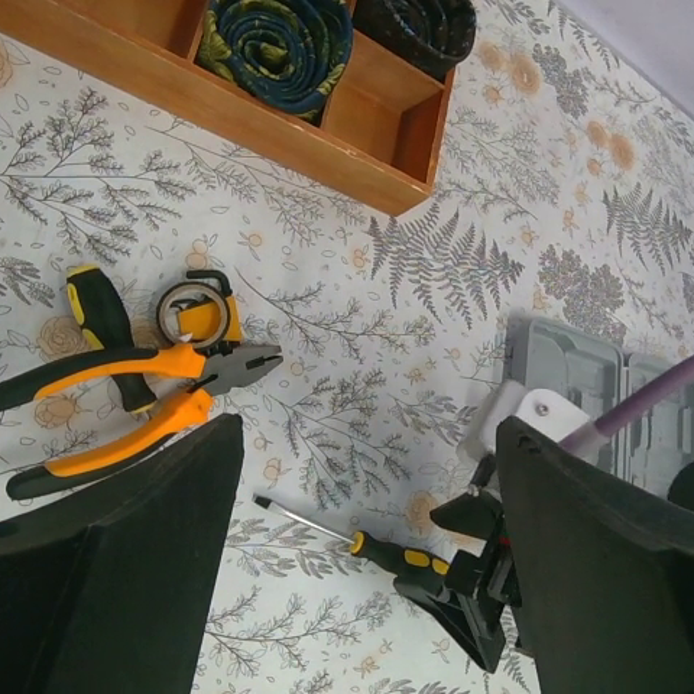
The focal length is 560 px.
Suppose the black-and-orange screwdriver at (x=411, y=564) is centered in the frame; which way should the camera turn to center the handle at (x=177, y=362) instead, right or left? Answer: left
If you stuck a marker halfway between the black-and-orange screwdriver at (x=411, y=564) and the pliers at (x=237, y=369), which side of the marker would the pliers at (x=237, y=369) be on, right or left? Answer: left
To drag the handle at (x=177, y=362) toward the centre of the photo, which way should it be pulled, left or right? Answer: right
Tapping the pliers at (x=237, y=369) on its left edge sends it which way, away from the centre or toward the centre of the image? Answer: toward the centre
